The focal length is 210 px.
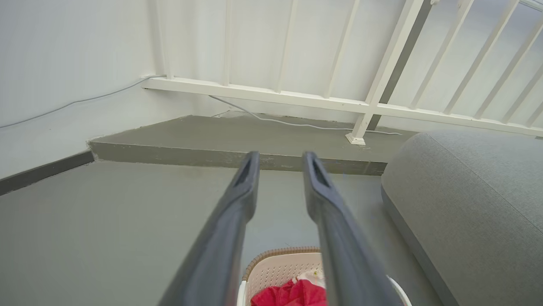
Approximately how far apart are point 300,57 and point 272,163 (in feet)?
1.617

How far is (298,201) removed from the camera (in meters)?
0.700

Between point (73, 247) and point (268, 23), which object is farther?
point (268, 23)

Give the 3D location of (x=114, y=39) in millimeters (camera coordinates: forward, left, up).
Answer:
(564, 439, 316)

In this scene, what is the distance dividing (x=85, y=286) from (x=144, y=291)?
0.394 feet

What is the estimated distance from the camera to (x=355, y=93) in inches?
40.69

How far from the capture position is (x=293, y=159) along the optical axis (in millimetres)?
785

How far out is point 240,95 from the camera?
0.750 meters

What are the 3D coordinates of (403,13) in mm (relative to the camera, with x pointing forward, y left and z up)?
(667, -443, 466)

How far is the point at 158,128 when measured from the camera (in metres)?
0.779

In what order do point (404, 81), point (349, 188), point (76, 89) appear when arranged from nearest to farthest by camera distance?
point (76, 89), point (349, 188), point (404, 81)

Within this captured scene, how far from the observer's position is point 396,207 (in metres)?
0.601

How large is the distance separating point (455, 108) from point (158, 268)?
4.113 ft

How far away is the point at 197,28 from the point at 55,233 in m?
0.733

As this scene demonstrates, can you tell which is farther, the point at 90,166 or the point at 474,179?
the point at 90,166

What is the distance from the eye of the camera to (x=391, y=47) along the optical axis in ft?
2.370

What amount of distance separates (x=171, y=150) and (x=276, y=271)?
507mm

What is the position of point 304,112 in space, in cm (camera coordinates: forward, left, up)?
(104.9, -16.3, 20.4)

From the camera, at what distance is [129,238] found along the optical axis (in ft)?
1.681

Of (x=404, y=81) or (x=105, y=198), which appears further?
(x=404, y=81)

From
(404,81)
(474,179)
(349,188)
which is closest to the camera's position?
(474,179)

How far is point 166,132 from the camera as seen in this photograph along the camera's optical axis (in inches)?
30.10

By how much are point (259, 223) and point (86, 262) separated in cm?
40.7
